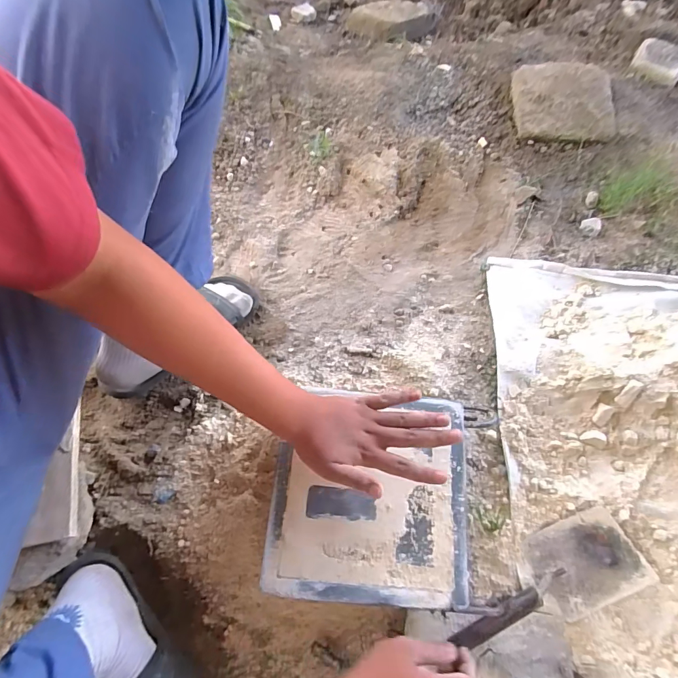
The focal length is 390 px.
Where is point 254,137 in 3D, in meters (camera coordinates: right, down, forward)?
(-0.183, -0.435, 0.836)

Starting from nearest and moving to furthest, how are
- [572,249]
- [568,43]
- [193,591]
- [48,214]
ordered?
[48,214] < [193,591] < [572,249] < [568,43]

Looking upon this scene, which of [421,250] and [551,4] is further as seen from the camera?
[551,4]

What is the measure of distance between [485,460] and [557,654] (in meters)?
0.255

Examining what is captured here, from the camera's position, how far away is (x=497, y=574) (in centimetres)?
55.7

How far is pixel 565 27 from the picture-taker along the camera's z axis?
1086 mm

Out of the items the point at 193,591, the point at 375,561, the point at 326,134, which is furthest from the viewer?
the point at 326,134

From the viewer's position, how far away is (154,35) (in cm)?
29.8

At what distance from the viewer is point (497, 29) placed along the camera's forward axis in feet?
4.124

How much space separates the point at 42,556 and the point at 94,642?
113mm

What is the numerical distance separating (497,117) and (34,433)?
1.002 m

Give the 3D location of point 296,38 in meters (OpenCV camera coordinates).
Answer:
(-0.135, -0.961, 1.242)

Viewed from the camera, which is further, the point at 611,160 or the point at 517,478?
the point at 611,160

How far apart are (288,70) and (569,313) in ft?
2.630

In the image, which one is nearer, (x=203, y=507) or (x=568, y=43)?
(x=203, y=507)

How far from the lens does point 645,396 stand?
62.2 cm

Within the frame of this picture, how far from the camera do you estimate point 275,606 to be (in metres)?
0.530

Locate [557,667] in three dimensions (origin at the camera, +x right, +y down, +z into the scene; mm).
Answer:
(290, 436, 519)

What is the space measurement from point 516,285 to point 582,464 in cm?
32.0

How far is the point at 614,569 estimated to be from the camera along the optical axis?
0.525 m

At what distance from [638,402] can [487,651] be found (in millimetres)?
433

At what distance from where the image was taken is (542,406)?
641 millimetres

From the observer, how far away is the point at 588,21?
3.546 feet
